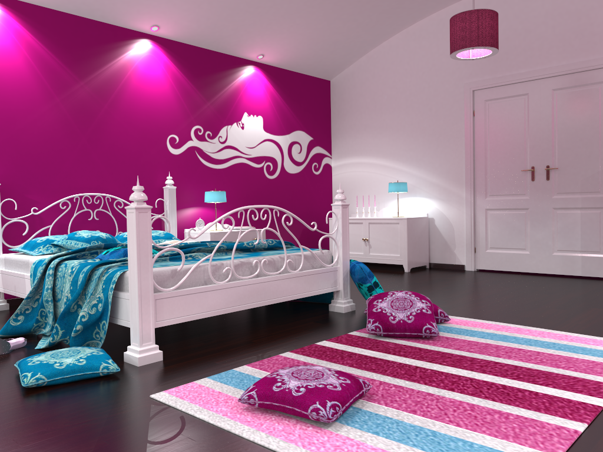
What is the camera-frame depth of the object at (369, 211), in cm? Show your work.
Opposite edges: (368, 195), (368, 217)
True size across the view ≈ 28.3 cm
Size in pixels = 217 − 195 = 22 px
Focal length ≈ 520 px
Distance = focal length × true size ÷ size in pixels = 520 × 28.3 ÷ 22 = 668.9 cm
